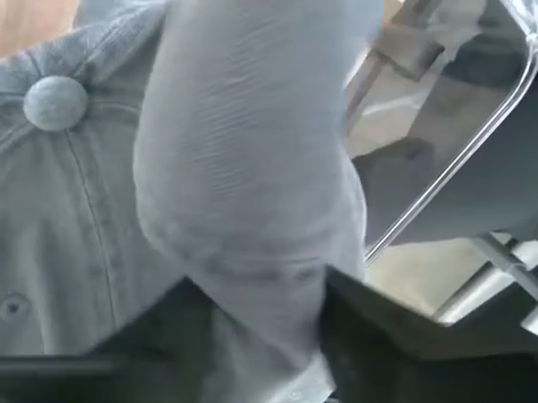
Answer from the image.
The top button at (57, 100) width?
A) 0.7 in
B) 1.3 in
A
